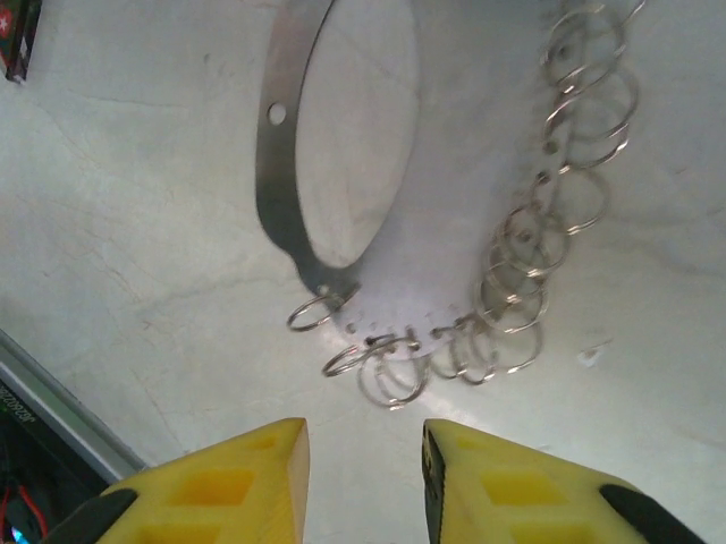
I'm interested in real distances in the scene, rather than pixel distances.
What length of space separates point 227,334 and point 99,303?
88 millimetres

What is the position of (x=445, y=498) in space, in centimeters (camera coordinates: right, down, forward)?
(1.4, 3.5, 6.9)

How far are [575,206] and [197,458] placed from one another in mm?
128

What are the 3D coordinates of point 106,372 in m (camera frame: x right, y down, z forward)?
(-0.138, 0.054, 0.242)

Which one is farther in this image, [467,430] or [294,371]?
[294,371]

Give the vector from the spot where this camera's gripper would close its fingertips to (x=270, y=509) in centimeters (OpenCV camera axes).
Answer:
(-1.3, -0.3, -3.2)

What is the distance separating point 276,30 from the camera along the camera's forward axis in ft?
0.591

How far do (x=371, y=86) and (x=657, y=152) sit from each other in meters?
0.097

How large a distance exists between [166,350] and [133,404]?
0.041m

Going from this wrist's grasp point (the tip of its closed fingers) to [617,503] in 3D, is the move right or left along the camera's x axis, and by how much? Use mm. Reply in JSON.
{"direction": "right", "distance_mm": 33}

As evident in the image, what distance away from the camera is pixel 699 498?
0.133m

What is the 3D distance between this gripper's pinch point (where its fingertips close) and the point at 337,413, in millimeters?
94

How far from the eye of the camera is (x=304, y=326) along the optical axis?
186 mm

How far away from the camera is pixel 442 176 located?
0.157 metres

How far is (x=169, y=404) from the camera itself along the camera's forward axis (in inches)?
8.79

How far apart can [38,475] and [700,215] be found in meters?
0.350

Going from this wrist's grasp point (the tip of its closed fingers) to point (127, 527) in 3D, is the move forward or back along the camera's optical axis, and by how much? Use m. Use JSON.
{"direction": "back", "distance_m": 0.038}

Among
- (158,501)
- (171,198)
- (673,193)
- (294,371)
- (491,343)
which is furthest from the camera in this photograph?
(171,198)

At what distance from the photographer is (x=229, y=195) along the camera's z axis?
0.197 meters

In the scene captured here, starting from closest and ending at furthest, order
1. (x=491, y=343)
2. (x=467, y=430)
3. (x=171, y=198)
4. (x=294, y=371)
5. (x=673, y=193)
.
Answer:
(x=467, y=430), (x=673, y=193), (x=491, y=343), (x=294, y=371), (x=171, y=198)

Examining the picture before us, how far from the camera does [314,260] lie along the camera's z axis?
182mm

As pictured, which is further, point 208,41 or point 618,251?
point 208,41

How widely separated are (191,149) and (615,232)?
0.577 ft

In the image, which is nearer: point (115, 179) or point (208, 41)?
point (208, 41)

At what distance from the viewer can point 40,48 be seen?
24.2cm

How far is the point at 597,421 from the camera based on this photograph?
0.470 ft

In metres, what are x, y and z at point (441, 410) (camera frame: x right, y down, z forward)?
(0.031, 0.051, 0.165)
